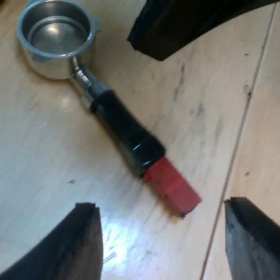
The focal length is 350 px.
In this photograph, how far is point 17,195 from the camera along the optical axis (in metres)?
0.270

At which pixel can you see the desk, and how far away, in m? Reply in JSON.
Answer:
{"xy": [27, 175], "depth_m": 0.277}

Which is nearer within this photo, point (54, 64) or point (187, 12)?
point (187, 12)

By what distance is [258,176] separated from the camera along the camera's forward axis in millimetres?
316

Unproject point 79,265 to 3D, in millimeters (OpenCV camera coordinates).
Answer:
(-16, 33, 93)

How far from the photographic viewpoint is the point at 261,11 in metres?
0.394

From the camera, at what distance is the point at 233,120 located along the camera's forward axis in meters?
0.334

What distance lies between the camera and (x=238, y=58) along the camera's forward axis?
0.363 metres

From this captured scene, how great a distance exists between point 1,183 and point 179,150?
0.147m

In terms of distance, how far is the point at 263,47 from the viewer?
375 millimetres

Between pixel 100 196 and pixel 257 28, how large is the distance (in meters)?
0.251

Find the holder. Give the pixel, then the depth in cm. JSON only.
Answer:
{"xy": [109, 111], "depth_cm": 28.5}

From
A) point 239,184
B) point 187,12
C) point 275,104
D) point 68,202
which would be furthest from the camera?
point 275,104

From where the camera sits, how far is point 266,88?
0.356 meters

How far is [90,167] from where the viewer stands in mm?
289

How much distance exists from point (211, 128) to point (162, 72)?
0.071m

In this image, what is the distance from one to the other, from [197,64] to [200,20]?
20.8cm

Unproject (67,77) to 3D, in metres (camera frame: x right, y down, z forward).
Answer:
(-0.061, -0.053, 0.304)

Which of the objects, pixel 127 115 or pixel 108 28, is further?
pixel 108 28
